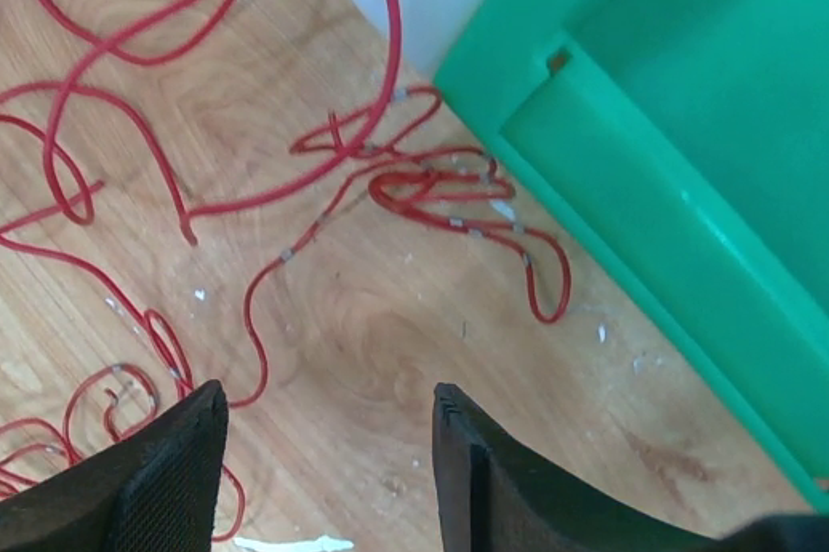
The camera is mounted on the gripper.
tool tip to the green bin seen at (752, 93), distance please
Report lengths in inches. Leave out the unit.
4.3
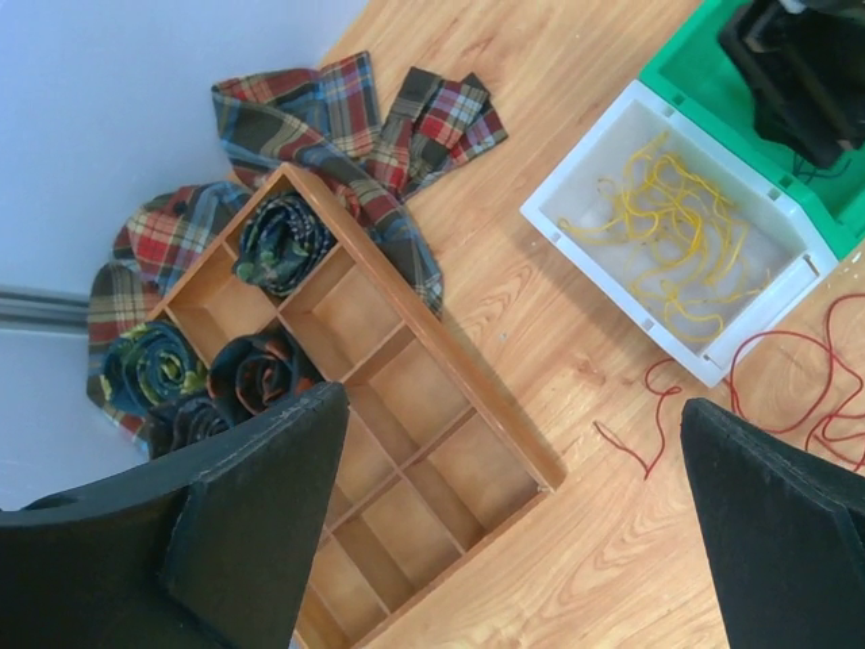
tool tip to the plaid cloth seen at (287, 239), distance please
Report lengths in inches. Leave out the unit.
15.0
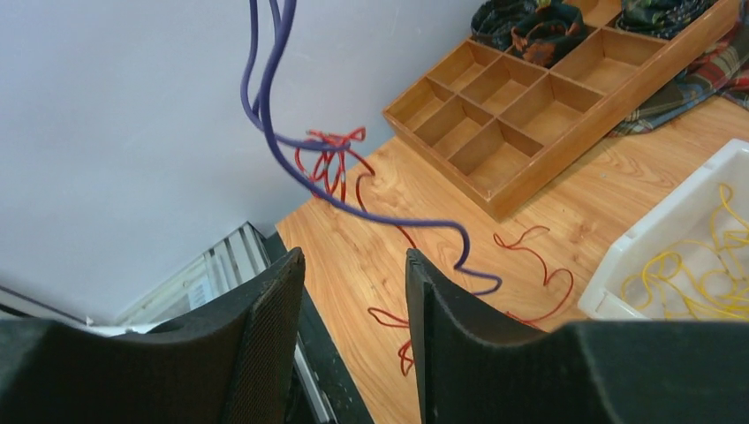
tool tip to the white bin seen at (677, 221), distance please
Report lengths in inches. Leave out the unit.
12.1
